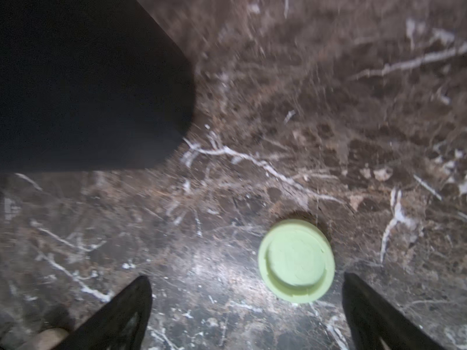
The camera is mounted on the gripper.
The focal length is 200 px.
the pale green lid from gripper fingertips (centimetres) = 13.8
